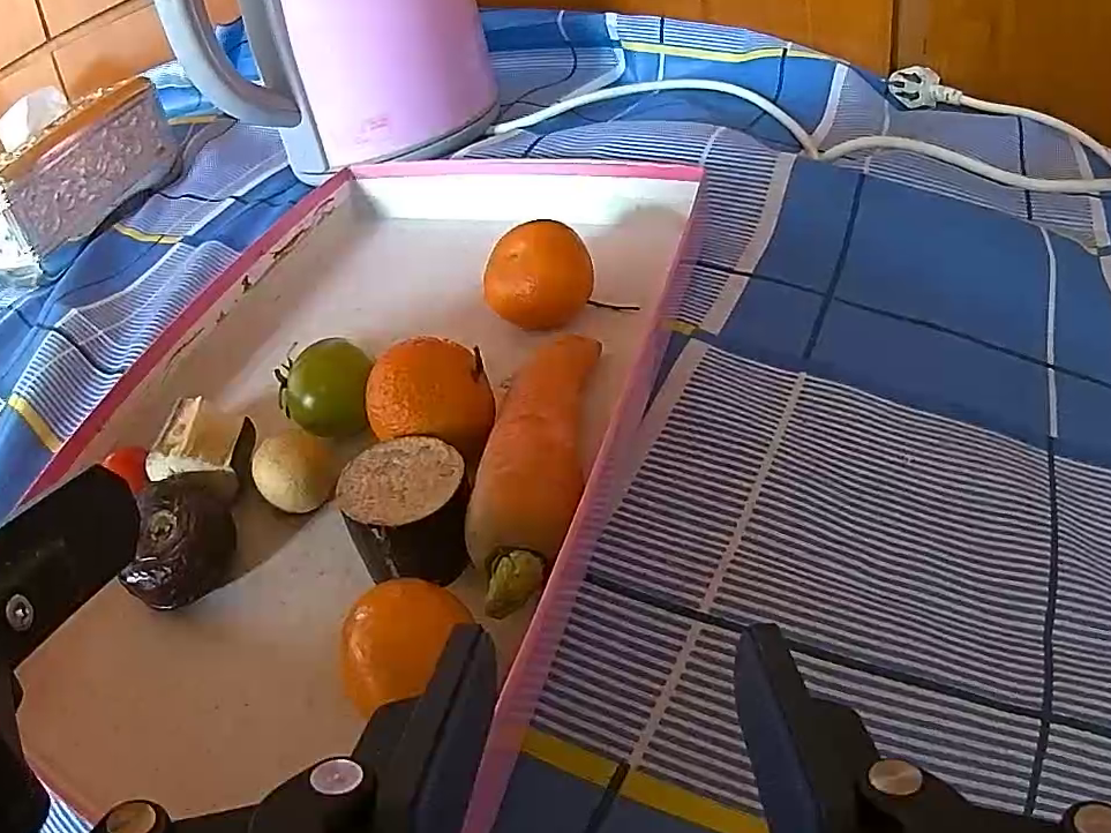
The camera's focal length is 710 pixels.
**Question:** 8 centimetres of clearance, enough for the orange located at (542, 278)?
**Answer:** yep

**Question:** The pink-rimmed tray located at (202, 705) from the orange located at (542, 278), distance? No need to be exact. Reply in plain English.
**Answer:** Going straight from the pink-rimmed tray located at (202, 705) to the orange located at (542, 278) covers 17 centimetres.

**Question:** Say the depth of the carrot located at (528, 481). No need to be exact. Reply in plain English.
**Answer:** The distance between the lens and the carrot located at (528, 481) is 17 centimetres.

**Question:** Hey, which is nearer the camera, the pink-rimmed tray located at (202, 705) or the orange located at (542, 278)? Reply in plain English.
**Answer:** For the pink-rimmed tray located at (202, 705) versus the orange located at (542, 278), closer to the camera is the pink-rimmed tray.

